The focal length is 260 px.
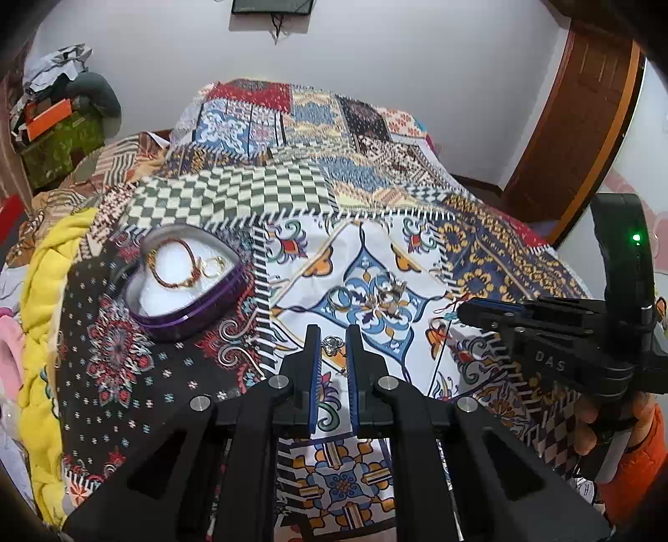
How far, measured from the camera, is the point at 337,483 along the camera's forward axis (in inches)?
4.49

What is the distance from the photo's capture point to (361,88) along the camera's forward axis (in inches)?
47.94

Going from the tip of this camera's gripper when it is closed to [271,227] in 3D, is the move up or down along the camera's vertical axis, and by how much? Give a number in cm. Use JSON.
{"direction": "up", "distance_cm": 7.6}

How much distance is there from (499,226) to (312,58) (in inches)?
53.02

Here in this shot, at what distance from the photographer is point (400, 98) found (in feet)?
4.233

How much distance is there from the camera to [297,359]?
0.306 feet

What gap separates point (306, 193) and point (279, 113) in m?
0.460

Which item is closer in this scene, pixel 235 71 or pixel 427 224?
pixel 427 224

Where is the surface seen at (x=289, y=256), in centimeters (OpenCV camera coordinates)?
(-4.3, -1.1, 23.8)

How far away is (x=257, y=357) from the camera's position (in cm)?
16.6

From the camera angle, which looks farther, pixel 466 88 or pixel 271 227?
pixel 466 88

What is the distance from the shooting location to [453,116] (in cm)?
141.4

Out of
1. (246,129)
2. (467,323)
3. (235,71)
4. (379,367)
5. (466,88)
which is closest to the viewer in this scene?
(379,367)

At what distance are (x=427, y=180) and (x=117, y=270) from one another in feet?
2.008

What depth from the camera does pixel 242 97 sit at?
525mm

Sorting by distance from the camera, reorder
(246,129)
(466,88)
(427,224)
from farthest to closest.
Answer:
1. (466,88)
2. (246,129)
3. (427,224)

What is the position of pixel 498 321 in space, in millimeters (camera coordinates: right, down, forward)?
(106, 34, 139)

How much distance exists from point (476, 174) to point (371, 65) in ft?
4.310

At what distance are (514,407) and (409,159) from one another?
628mm

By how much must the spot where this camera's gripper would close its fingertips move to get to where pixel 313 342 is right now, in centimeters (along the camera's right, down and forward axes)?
(-0.9, -0.4, -2.6)

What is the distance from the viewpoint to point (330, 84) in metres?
1.179

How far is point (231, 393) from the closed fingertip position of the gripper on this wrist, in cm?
8.1

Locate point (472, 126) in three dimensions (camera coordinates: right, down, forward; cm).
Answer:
(101.3, -104.9, 148.2)

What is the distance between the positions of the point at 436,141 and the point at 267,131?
148.7 centimetres

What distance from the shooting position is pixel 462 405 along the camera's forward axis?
0.063 meters

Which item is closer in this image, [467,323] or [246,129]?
[467,323]

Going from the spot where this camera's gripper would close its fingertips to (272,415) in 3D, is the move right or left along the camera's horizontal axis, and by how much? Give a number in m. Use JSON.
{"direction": "left", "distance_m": 0.018}
